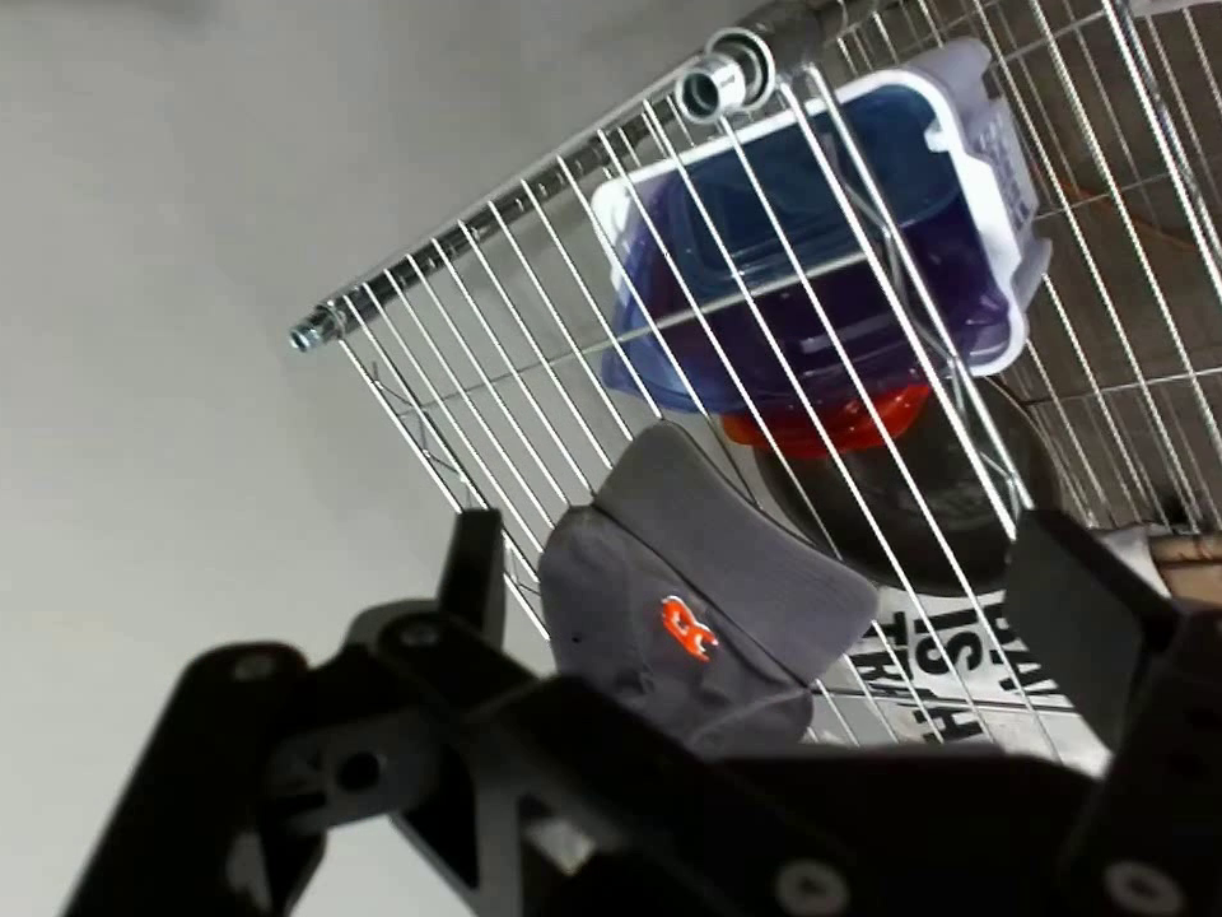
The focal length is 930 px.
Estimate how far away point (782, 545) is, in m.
0.43
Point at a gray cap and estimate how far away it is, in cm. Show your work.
Location: (703, 613)
Edge pixels: (572, 510), (810, 705)
Apparent size = sqrt((810 - 572)^2 + (705 - 510)^2) = 308 px
Real size: about 17.5 cm
Depth = focal length * real size / apparent size = 930 * 17.5 / 308 = 52.8 cm
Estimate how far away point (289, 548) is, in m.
0.79
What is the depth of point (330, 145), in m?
0.81
